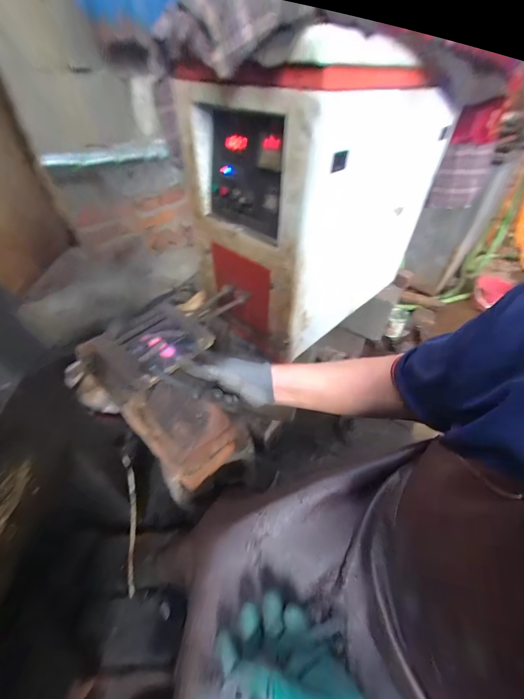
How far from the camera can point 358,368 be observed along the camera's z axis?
0.42m

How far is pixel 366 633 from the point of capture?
0.33 meters

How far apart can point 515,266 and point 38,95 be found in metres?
2.77

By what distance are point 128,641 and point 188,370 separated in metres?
0.61

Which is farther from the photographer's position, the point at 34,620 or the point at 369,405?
the point at 34,620

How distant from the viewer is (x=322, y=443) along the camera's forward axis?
0.95 meters

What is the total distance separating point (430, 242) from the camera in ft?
4.64

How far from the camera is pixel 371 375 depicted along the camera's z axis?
40.4cm

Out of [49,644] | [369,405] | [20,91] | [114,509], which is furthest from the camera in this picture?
[20,91]

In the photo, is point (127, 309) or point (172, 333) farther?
point (127, 309)

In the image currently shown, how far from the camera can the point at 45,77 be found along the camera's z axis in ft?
3.44

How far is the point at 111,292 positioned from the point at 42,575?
924mm

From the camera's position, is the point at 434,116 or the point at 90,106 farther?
the point at 90,106

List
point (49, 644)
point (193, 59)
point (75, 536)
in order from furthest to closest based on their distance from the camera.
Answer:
point (75, 536) → point (49, 644) → point (193, 59)

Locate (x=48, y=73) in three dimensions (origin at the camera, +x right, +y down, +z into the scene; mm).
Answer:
(-787, -1018, 1040)

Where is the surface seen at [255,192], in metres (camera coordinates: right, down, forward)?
(-0.011, -0.288, 0.518)

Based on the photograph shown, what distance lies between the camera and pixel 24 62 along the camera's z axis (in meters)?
1.01

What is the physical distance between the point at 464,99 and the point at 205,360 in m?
0.76

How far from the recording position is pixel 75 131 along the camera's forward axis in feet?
4.02

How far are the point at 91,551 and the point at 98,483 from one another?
14.8 centimetres

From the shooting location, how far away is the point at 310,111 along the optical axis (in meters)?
0.37

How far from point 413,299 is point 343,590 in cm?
142.7

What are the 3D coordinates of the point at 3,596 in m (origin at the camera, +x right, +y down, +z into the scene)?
(-0.504, 0.481, 0.549)
